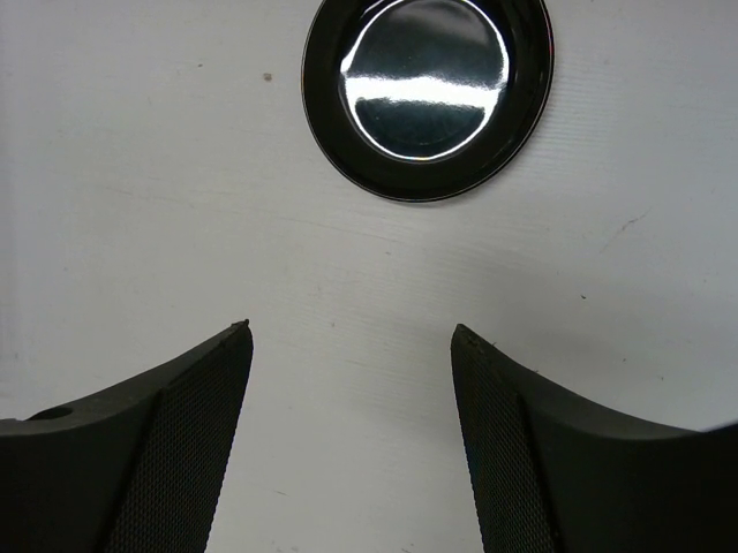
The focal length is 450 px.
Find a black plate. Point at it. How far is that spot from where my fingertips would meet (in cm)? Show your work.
Where the fingertips would meet: pixel (350, 333), depth ≈ 14.9 cm
Black plate: pixel (427, 91), depth ≈ 27.9 cm
Ahead = object depth - fingertip depth = 27.9 - 14.9 = 13.0 cm
Right of the fingertips ≈ 4.2 cm
Down from the fingertips ≈ -13.6 cm
Straight-line distance = sqrt(ahead^2 + right^2 + down^2) = sqrt(13.0^2 + 4.2^2 + (-13.6)^2) = 19.3 cm
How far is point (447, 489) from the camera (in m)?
0.33
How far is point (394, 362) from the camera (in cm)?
32.5
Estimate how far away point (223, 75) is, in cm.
32.1
